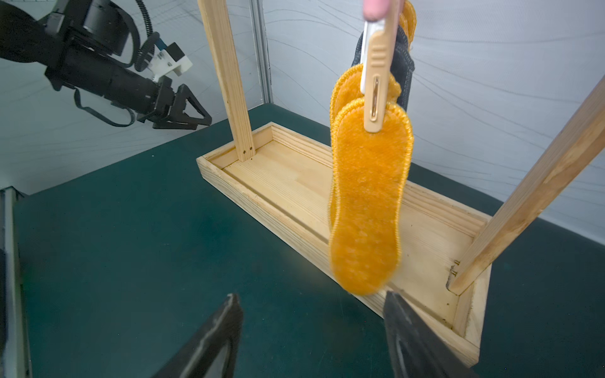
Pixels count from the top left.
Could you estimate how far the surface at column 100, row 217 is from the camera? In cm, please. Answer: It's roughly 43.2 cm from the lens.
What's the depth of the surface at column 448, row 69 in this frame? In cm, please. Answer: Estimated at 44.9 cm.
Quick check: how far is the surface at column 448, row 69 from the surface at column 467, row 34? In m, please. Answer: 0.060 m
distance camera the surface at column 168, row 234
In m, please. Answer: I'd estimate 0.406 m.
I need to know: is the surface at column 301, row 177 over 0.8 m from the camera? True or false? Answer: false
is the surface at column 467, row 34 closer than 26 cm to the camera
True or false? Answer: false
